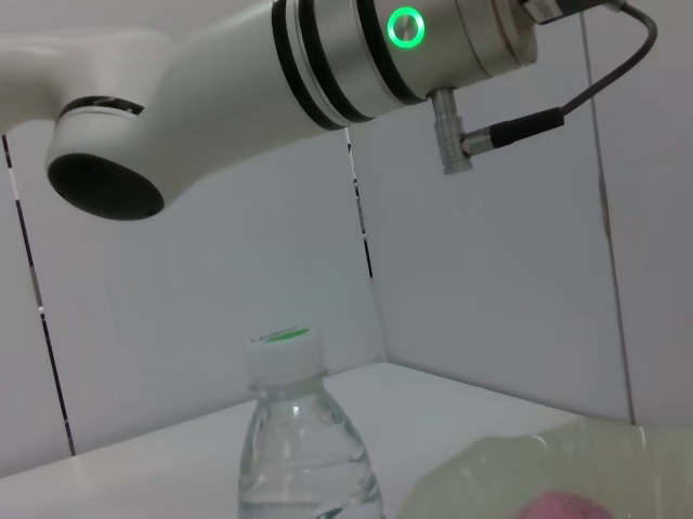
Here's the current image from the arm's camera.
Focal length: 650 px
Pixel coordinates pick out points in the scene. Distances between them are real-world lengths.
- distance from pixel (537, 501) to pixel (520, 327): 31cm
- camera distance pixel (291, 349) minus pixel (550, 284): -37cm
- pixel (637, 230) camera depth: 52cm
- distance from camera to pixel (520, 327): 66cm
